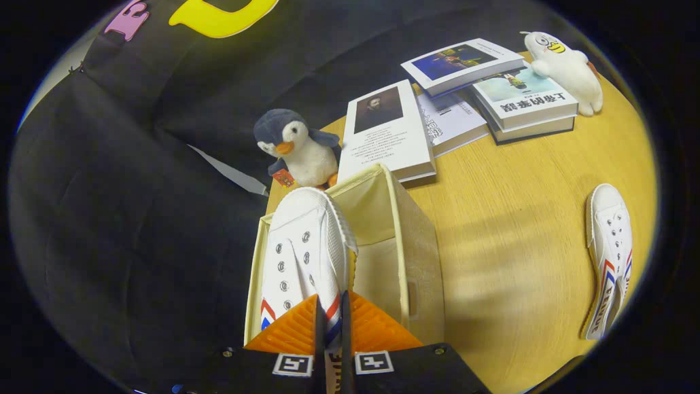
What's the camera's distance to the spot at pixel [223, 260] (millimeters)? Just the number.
781
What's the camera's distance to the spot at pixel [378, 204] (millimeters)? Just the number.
250
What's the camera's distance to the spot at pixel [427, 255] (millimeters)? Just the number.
218
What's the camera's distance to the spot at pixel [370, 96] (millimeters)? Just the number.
485
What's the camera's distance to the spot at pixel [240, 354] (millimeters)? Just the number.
57
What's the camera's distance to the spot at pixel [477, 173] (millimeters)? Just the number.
312
